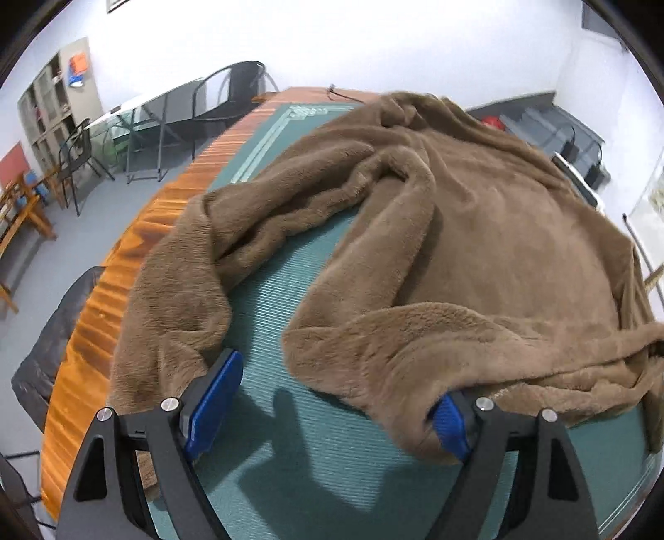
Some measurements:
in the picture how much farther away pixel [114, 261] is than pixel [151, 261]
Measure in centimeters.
That's about 7.0 cm.
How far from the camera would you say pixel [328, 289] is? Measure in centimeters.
Looks like 13.7 cm.
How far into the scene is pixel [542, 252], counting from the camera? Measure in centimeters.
About 18.5 cm.
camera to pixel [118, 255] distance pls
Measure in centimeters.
Close to 20.4 cm.
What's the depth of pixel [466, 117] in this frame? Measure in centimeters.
Estimated at 31.4 cm.
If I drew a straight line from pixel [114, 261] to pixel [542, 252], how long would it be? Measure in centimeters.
Straight line: 44.2 cm.
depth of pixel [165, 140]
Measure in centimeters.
It's about 163.7 cm away.
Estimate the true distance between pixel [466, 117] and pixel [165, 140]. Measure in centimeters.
approx 235.4 cm
